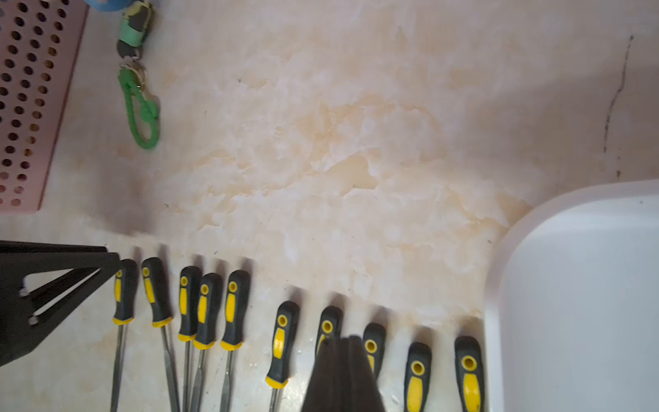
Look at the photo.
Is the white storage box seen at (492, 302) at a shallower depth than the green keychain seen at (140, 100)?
Yes
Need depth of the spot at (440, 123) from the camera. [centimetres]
19.5 centimetres
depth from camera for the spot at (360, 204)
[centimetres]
21.4 centimetres
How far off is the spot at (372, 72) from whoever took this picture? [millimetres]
217 millimetres
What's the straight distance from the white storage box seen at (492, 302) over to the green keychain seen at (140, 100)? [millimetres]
361 millimetres
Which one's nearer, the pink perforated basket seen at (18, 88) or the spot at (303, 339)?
The spot at (303, 339)
